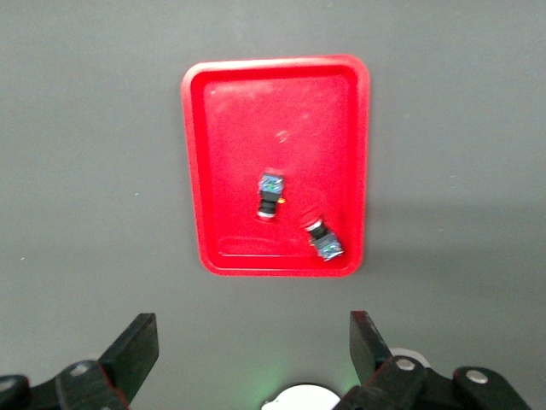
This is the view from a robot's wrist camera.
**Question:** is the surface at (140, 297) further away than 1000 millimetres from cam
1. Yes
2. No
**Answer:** 2

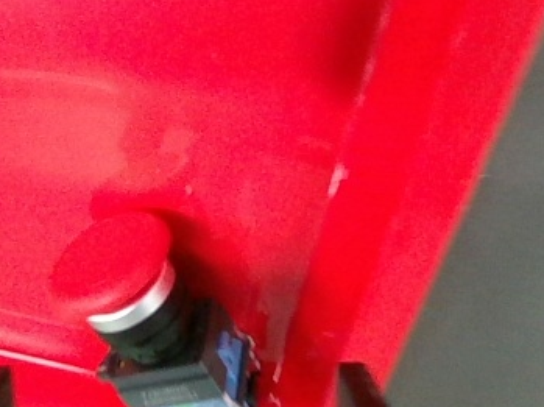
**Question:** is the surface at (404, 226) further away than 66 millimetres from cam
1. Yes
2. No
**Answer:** 1

